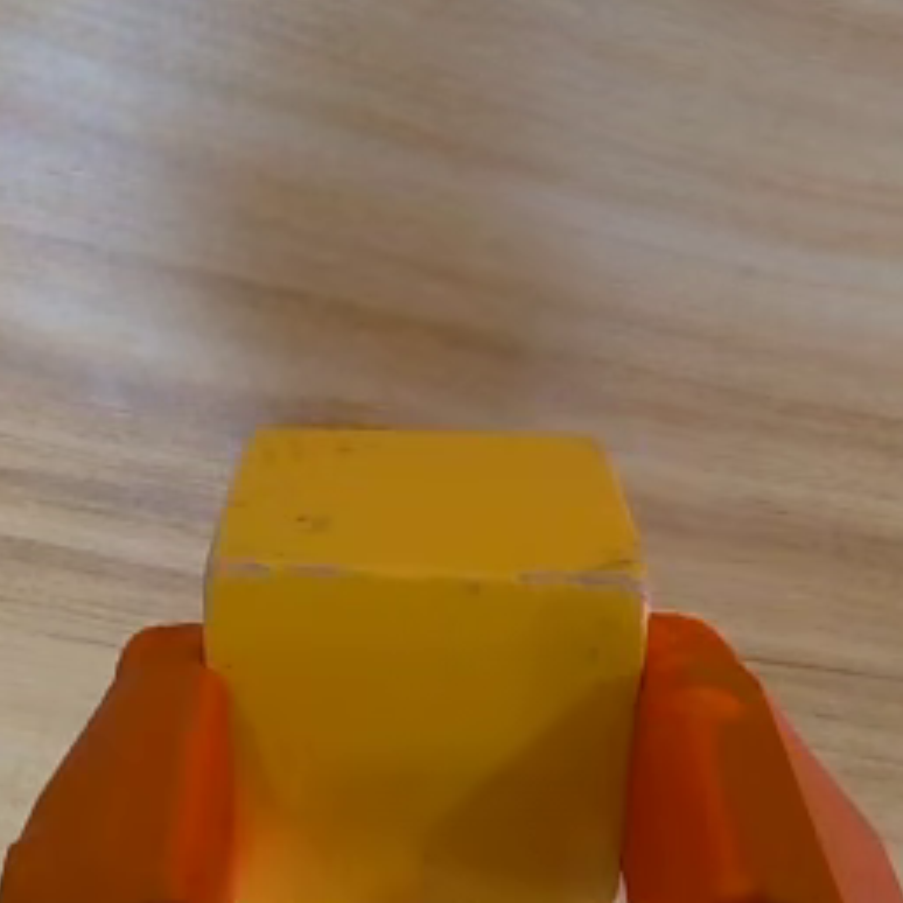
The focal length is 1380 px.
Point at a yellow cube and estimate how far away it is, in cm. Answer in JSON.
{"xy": [425, 600], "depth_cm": 12.6}
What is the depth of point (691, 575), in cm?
21.1
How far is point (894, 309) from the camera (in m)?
0.191
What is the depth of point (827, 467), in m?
0.202
